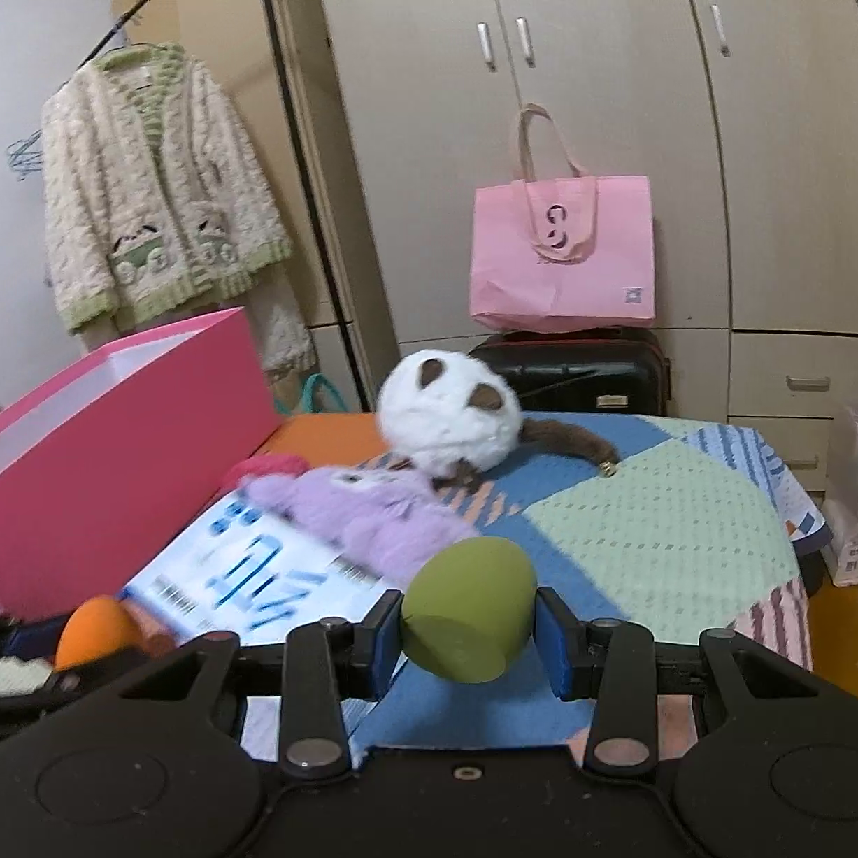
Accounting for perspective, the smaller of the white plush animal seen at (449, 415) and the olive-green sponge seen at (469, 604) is the olive-green sponge.
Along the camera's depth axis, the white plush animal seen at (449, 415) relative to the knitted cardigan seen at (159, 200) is closer.
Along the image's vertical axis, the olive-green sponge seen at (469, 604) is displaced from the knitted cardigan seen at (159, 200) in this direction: down.
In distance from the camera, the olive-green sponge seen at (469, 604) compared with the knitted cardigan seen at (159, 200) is closer.
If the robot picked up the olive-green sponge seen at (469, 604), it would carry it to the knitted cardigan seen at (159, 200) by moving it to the left in the frame.
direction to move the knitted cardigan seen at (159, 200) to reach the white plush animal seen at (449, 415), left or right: right
